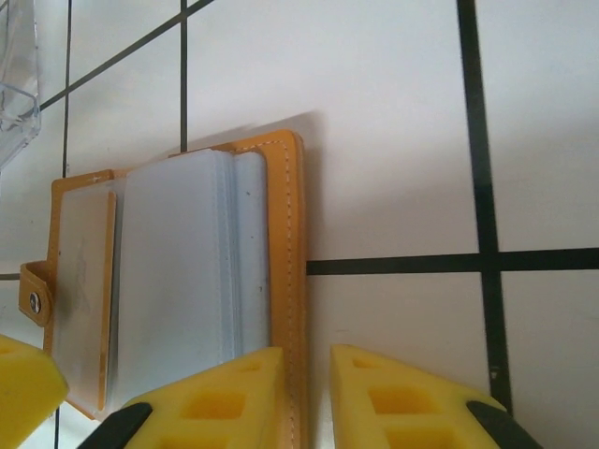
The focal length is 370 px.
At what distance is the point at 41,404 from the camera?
0.10 metres

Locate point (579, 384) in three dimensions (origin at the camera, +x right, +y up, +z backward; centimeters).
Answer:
(5.1, -2.9, -6.7)

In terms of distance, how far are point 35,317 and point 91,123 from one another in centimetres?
9.6

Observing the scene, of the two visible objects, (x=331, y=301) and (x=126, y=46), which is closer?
(x=331, y=301)

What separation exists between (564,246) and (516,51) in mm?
41

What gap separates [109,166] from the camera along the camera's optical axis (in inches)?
6.62

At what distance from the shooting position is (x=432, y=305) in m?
0.08

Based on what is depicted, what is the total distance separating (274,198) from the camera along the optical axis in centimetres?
9.9

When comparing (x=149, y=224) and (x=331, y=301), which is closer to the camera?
(x=331, y=301)

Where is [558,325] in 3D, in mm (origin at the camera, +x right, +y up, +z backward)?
(49, -19, -69)

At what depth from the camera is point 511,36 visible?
0.253 feet

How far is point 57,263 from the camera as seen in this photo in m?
0.17

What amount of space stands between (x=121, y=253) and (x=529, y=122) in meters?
0.13

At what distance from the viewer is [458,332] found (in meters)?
0.08

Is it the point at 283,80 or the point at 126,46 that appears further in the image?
the point at 126,46

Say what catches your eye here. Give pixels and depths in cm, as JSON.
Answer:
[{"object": "metal snap", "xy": [36, 301], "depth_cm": 16.7}]

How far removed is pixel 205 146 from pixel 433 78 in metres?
0.08

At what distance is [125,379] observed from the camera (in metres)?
0.13
